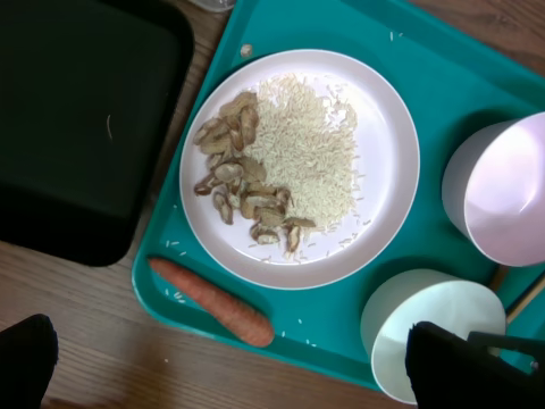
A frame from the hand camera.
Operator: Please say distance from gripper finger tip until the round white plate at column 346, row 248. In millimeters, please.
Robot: about 245 millimeters
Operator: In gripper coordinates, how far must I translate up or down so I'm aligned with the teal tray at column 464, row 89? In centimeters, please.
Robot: up by 2.7 centimeters
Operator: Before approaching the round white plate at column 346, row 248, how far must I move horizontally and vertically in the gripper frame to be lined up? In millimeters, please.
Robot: right by 99 millimeters, then down by 102 millimeters
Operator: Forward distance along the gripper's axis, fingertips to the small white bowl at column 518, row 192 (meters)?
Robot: about 0.223 meters
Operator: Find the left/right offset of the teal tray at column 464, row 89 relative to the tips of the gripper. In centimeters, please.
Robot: right by 18.8 centimeters
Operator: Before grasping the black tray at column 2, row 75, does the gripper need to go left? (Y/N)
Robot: Y
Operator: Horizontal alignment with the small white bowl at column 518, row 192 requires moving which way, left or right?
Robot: right
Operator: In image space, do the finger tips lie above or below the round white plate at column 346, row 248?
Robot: below
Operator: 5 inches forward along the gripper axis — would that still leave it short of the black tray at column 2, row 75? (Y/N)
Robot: Y
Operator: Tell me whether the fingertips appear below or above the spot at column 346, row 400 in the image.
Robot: above
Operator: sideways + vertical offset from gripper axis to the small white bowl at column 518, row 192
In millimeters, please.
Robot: right by 251 millimeters, then down by 59 millimeters
